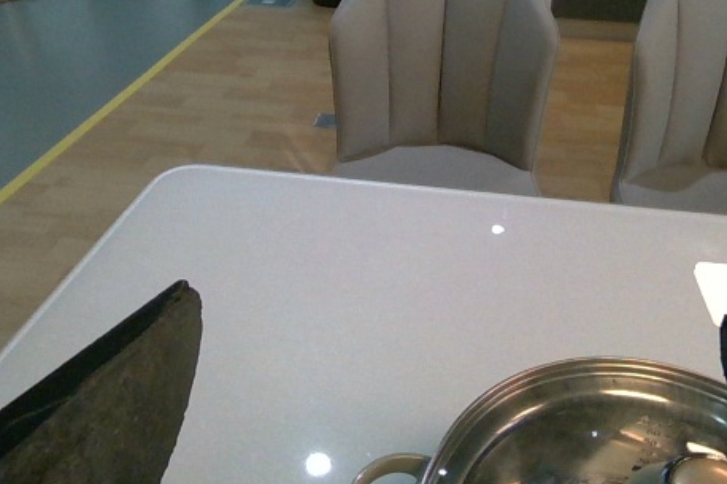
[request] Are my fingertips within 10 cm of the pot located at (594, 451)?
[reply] No
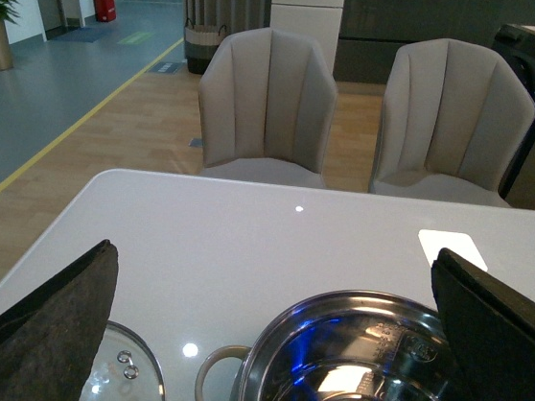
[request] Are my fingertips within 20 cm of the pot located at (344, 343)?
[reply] No
